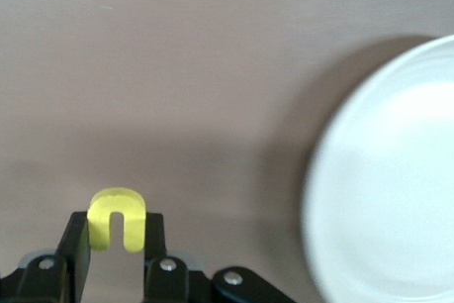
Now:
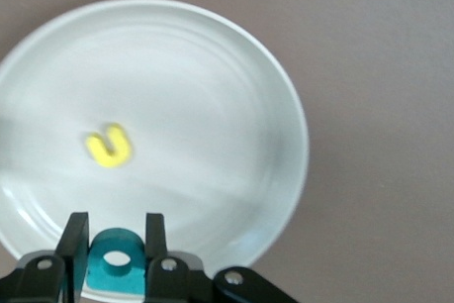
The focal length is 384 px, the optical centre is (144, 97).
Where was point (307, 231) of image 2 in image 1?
out of view
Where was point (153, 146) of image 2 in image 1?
[442, 177]
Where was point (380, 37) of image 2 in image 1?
out of view
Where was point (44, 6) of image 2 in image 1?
[328, 60]
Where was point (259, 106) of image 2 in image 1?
out of view
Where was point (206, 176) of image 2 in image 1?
out of view
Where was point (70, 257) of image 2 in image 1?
on the gripper
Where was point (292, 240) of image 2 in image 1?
out of view
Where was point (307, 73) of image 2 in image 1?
out of view
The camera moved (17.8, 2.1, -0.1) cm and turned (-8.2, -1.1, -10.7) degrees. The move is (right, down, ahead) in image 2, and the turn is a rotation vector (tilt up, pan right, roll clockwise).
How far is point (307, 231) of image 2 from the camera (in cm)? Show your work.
In image 1: out of view, so can't triangulate
Depth by eye: about 27.1 cm
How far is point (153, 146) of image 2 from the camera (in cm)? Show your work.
In image 1: (442, 177)
Lens distortion: small
Without the rotation = (442, 177) rotated by (8.2, 1.1, 10.7) degrees = (430, 175)
Parallax in x = 430 - 153 = 277 px
Pixels from centre = 430 - 144 = 286 px
Depth = (focal length * move right - pixels from centre * move ahead) / parallax = (384 * 17.8 - 286 * (-0.1)) / 277 = (6835.2 - (-28.6)) / 277 = 6863.8 / 277 = 24.8 cm
